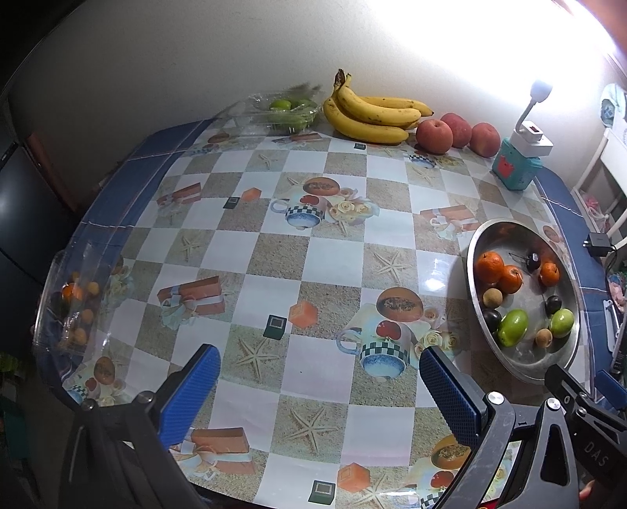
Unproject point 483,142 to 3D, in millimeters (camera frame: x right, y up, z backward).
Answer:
(354, 283, -364)

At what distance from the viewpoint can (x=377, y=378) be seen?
216 millimetres

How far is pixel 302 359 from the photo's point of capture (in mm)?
227

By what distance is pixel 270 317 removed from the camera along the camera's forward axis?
24.9 centimetres

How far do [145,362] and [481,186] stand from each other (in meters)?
0.583

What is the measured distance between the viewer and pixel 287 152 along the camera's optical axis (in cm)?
38.4

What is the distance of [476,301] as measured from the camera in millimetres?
214

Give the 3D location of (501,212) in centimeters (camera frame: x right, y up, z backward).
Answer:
(31.3, 10.8, -31.2)

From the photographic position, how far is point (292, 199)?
33.0cm

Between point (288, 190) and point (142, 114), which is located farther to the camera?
point (142, 114)

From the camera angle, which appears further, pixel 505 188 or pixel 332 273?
pixel 505 188

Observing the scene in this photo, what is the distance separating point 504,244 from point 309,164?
33.3 centimetres

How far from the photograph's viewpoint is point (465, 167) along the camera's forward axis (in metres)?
0.366

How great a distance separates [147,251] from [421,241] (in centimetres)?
39.4

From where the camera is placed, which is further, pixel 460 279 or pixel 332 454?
pixel 460 279

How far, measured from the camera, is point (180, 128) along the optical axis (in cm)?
50.4

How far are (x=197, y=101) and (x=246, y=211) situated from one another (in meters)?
0.462

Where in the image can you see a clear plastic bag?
[75,309]
